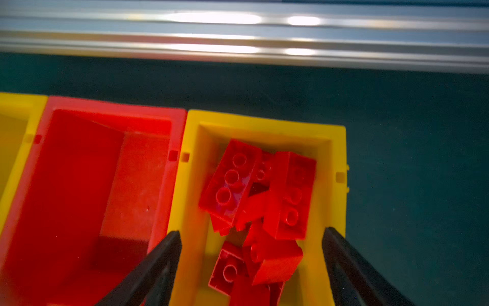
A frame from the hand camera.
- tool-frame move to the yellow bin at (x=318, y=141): right: 57 mm, up: 29 mm and forward: 54 mm
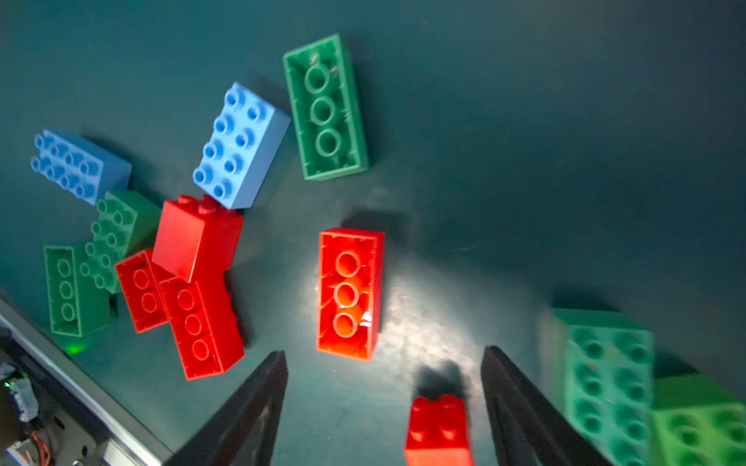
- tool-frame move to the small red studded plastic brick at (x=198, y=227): left: 100 mm, up: 14 mm and forward: 73 mm
